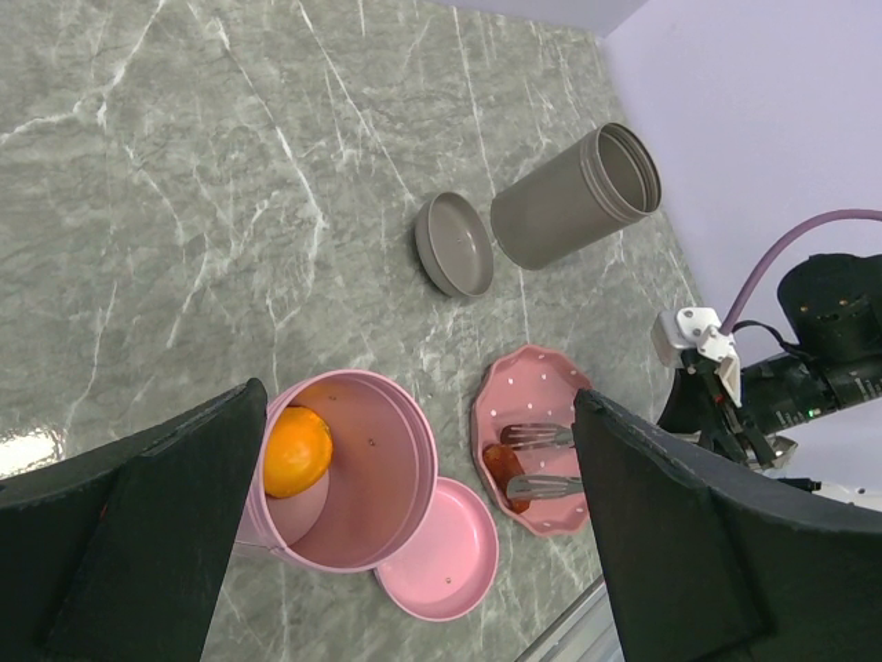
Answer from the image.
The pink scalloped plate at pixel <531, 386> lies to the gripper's right.
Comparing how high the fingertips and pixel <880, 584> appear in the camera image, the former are higher.
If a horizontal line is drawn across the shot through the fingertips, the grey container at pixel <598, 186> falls above it.
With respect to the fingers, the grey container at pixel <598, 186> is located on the right.
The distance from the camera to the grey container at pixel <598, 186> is 51.6 centimeters.
